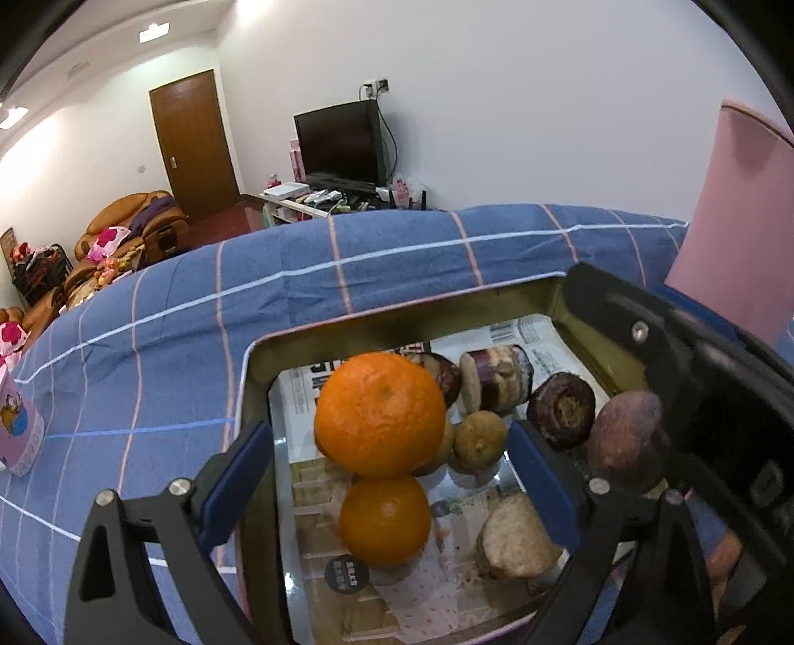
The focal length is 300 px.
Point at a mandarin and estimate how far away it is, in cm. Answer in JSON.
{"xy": [381, 411], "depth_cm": 9.4}
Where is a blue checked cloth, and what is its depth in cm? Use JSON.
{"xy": [130, 381], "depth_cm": 17.8}
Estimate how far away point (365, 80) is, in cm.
114.8
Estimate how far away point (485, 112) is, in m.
0.857
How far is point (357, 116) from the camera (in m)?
1.151
